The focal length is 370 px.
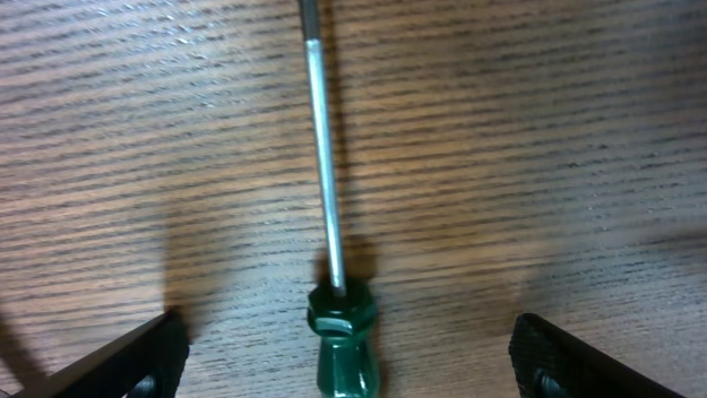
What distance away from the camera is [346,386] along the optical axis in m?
0.087

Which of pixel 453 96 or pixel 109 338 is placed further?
pixel 109 338

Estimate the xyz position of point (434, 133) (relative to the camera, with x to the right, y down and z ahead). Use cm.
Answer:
(1.6, -1.3, 7.4)

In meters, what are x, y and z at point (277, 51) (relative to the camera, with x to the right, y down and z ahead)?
(-0.014, -0.027, 0.067)

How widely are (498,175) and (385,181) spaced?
24 millimetres

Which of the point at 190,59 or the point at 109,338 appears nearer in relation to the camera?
the point at 190,59

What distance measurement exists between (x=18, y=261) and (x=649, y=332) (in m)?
0.165

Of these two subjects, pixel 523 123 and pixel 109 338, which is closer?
pixel 523 123

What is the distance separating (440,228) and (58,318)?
0.331 feet

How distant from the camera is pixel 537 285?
9.3 centimetres

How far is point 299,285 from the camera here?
0.300 feet

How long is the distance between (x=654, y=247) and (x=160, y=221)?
11.7cm

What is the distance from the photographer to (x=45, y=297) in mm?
91

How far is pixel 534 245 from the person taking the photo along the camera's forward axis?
0.088 m

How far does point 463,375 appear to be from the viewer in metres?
0.108

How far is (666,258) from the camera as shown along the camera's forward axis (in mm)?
90

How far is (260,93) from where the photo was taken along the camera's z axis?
0.070 m

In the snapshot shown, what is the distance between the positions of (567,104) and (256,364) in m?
0.102

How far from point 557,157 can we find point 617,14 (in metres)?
0.027

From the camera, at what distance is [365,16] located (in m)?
0.064

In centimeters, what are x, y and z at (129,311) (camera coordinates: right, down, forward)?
(-5.8, 2.9, 9.4)
